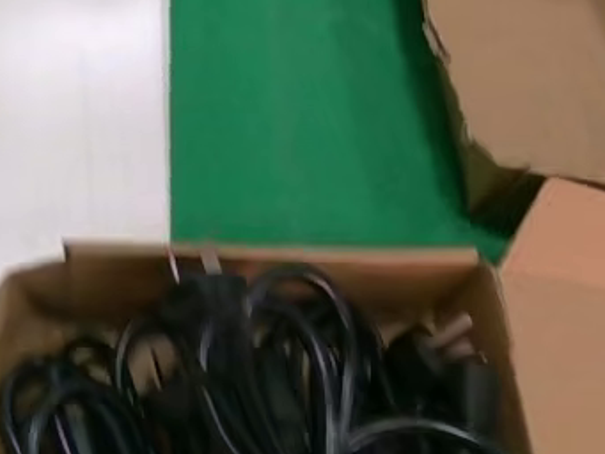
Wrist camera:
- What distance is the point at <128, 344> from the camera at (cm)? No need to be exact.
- That's 29 centimetres.
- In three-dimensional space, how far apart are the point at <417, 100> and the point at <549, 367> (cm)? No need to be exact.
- About 19 centimetres.
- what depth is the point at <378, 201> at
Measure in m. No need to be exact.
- Around 0.38 metres.
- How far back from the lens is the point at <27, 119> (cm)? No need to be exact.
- Looks like 35 centimetres.
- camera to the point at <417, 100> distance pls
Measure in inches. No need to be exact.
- It's 17 inches away.
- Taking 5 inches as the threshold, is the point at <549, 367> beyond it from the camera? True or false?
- True.
